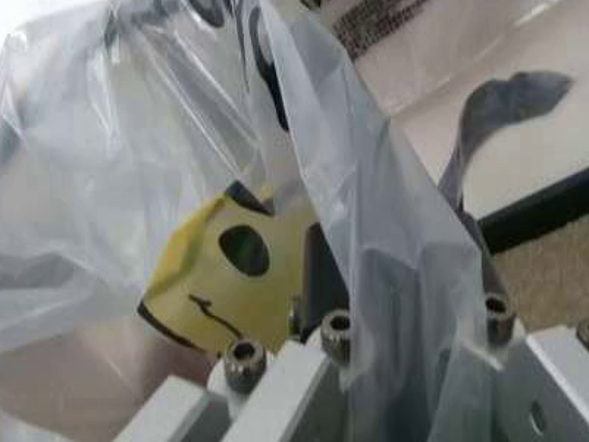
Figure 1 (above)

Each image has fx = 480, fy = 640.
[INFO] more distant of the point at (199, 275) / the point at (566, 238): point at (566, 238)
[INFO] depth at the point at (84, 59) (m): 0.156
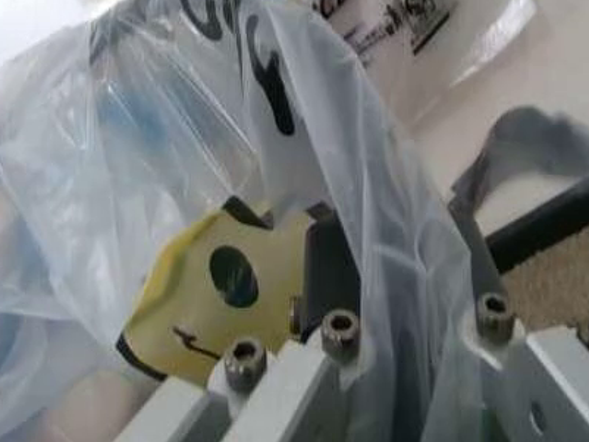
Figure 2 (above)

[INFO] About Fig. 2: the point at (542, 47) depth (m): 0.407
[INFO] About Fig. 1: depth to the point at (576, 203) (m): 0.508
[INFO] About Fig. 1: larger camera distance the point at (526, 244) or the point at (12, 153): point at (526, 244)
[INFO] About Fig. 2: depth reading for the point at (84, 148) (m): 0.167
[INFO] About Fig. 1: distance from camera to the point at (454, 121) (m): 0.483
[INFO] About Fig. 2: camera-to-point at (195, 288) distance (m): 0.147
